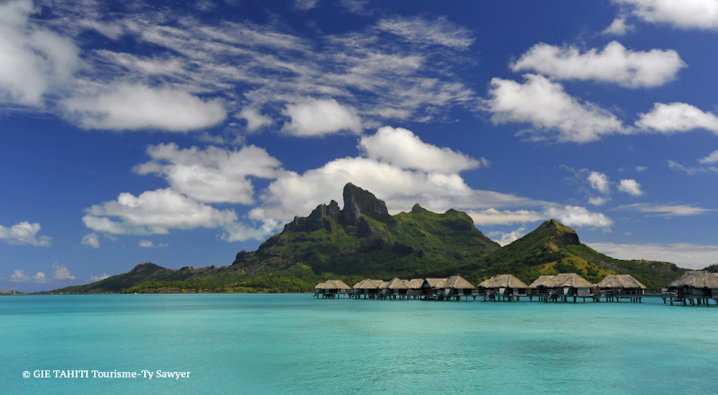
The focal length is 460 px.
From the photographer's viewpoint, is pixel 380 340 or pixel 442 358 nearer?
pixel 442 358

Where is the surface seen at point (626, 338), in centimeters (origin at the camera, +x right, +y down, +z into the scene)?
(2107, 1110, 3600)

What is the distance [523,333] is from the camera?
3953 centimetres

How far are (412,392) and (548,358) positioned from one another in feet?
37.4

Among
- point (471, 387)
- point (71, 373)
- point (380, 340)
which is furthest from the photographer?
point (380, 340)

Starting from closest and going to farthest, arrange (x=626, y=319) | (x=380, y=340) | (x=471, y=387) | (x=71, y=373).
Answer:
(x=471, y=387)
(x=71, y=373)
(x=380, y=340)
(x=626, y=319)

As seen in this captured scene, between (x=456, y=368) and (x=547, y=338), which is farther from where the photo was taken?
(x=547, y=338)

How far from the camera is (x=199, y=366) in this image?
2555cm

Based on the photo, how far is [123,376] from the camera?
23594 millimetres

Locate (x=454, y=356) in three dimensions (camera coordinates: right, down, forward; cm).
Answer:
(591, 986, 2830)

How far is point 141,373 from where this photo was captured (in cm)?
2398

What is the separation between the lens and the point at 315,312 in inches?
2835

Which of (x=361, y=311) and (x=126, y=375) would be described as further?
(x=361, y=311)

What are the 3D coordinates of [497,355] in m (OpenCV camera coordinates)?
(8.61, 9.84, 28.41)

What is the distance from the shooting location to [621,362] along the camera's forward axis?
26062 mm

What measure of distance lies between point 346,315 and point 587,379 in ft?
151

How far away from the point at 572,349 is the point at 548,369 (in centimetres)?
774

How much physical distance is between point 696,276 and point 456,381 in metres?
76.1

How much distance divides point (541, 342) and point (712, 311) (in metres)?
47.8

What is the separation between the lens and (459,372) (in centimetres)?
2378

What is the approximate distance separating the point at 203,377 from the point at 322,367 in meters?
6.13

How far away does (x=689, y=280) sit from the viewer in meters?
77.6

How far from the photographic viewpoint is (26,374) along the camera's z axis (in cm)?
2431
